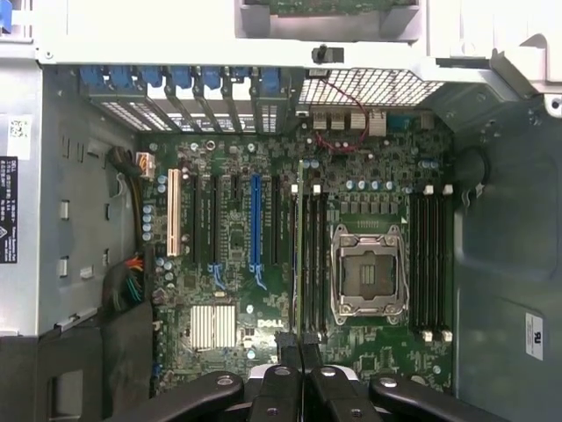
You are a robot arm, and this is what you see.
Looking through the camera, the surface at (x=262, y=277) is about thirty-six centimetres away.
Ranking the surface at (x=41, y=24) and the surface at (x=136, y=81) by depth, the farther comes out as the surface at (x=41, y=24).
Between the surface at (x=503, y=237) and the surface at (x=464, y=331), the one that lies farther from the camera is the surface at (x=464, y=331).
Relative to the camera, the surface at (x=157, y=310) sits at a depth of thirty-five centimetres.
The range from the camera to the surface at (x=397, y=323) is thirty-six centimetres.
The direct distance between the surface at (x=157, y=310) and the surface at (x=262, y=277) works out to eleven centimetres.
